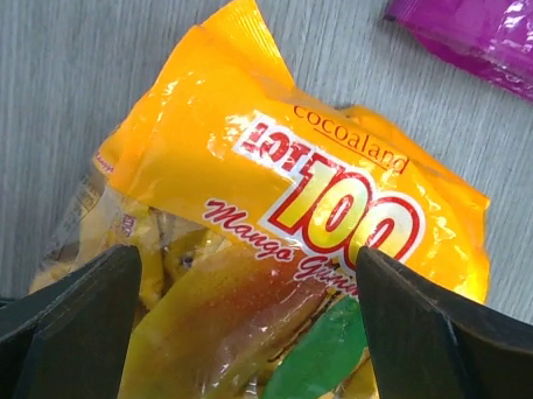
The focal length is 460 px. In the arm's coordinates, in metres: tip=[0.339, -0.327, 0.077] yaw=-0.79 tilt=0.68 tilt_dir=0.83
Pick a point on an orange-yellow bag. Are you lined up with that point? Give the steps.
Orange-yellow bag: pixel (250, 190)
Where the gripper would land if it went straight down: (247, 255)
Gap right in the image ≈ 0.001 m
Gap up in the image ≈ 0.023 m
Image right, in the arm's axes = (cos(yaw), sin(yaw)) = (cos(-0.79), sin(-0.79)) = (0.704, -0.710)
Image up, in the arm's axes = (-sin(yaw), cos(yaw)) = (0.710, 0.704)
Move = gap right × image right + gap up × image up = 0.001 × (0.704, -0.710) + 0.023 × (0.710, 0.704) = (0.017, 0.015) m
Target = tip + move = (0.339, -0.327) + (0.017, 0.015) = (0.356, -0.312) m
Length of the move = √(0.017² + 0.015²) = 0.023 m
Lined up (within 0.02 m)? 0.023 ≥ 0.02, so no
